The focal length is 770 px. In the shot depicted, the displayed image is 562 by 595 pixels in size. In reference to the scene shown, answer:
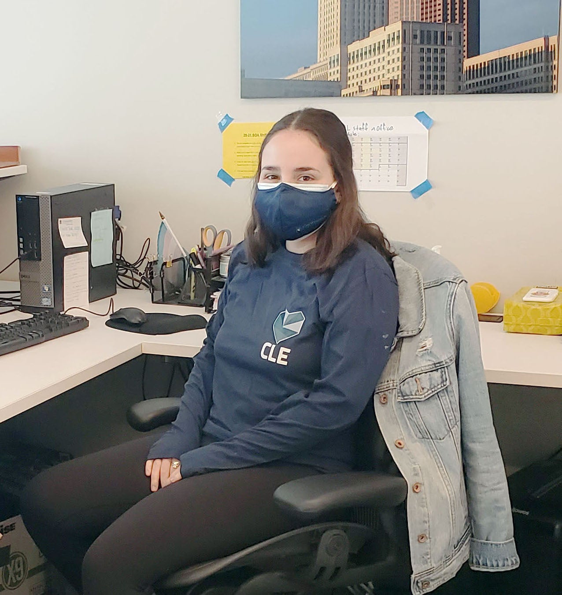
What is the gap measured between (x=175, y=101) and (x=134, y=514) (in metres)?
1.37

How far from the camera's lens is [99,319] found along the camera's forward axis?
6.56ft

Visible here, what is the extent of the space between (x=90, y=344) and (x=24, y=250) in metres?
0.44

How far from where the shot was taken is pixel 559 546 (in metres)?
1.67

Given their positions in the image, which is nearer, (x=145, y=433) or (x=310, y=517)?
(x=310, y=517)

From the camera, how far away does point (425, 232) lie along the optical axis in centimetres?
212

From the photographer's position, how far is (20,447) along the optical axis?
90.0 inches

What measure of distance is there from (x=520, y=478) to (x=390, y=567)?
0.69 m

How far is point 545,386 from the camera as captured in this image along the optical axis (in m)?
1.55

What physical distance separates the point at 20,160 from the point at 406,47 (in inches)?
49.4

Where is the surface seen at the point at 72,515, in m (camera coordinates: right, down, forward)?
(-0.39, 0.40, 1.42)

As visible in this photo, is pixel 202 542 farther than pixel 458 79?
No

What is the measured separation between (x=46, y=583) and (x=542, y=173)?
1.68m

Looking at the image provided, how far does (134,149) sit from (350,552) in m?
1.50

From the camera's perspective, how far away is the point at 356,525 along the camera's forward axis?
4.08 ft

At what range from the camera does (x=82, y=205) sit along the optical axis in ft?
6.94

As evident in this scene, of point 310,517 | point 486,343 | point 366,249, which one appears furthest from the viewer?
point 486,343

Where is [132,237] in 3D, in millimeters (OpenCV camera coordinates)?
(-466, -189, 2404)

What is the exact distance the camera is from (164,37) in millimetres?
2246

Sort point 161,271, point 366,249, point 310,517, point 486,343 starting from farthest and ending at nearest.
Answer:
point 161,271 > point 486,343 > point 366,249 > point 310,517

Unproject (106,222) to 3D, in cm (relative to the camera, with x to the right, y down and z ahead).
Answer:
(-51, -22, 222)

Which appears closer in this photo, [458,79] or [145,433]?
[458,79]

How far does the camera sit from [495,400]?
214 cm
